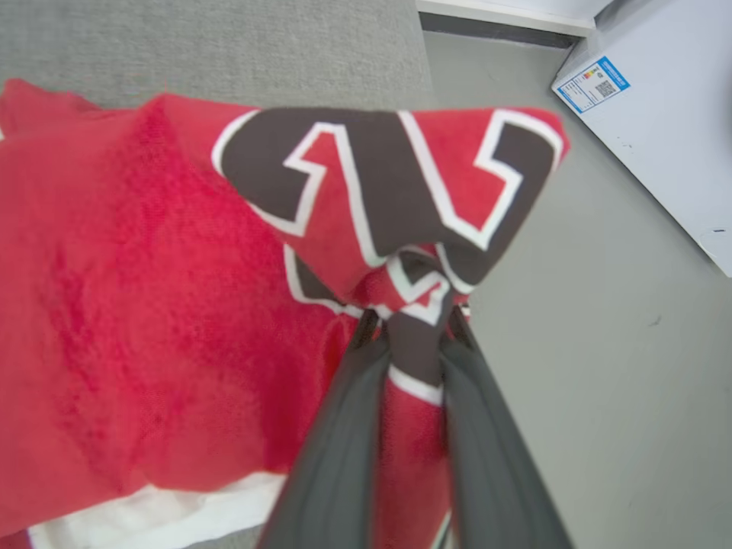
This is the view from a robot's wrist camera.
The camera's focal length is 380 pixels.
(1) What's the camera depth reading for the small blue label at (592, 85)? I need it in inches. A rough figure will do. Tell me briefly.
Solution: 26 inches, roughly.
(2) Between the spot at (203, 275) and the white washing machine at (683, 153), which is further from where the shot was taken? Tell me briefly.
Solution: The white washing machine at (683, 153) is farther.
(3) Is the grey floor at (644, 382) farther from the camera than the spot at (276, 329), or is it the other way around? Tell me briefly.
Solution: the grey floor at (644, 382)
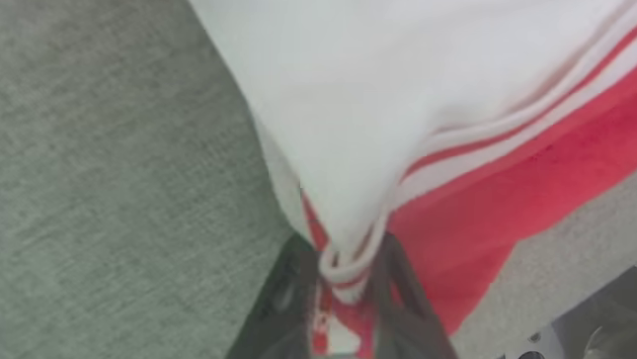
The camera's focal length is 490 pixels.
(4) What's the camera depth reading for the spot at (80, 235)? I need it in inches. A rough figure will do. Tell me briefly.
Solution: 4 inches, roughly.
(5) Between the spot at (238, 315) and the spot at (27, 86), which is further from where the shot was taken? Tell me briefly.
Solution: The spot at (238, 315) is farther.
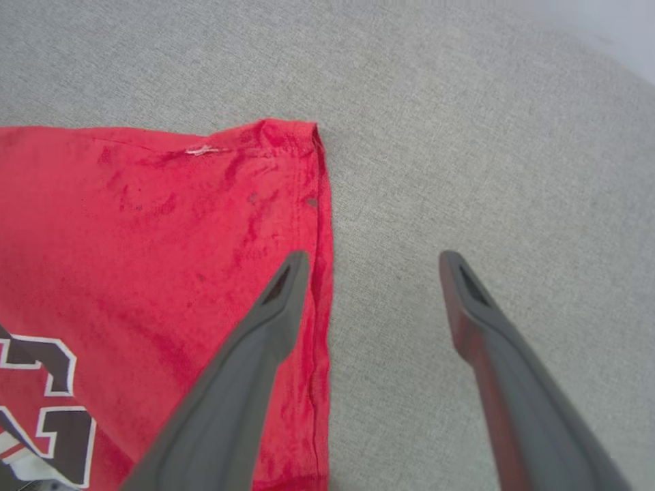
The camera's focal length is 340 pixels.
(6) What's the camera depth reading for the spot at (396, 386)? I need it in inches. A rough figure will do. Tell me briefly.
Solution: 9 inches, roughly.
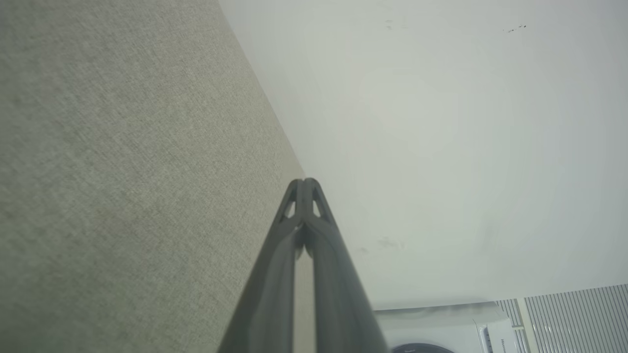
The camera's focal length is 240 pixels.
(7) What's the camera depth reading for the slatted panel at (574, 314)? I need it in inches. A rough figure will do. Tell me briefly.
Solution: 35 inches, roughly.
